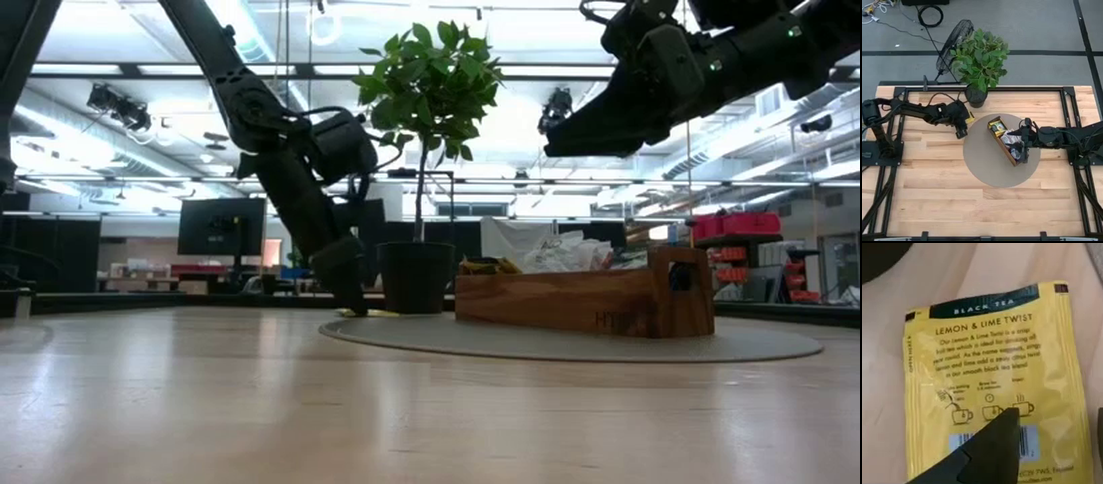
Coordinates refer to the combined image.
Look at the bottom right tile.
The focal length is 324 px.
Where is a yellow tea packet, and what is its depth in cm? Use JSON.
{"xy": [998, 386], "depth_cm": 10.8}
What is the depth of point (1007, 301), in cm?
11.5
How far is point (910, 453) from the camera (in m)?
0.113
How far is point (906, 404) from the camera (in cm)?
11.7
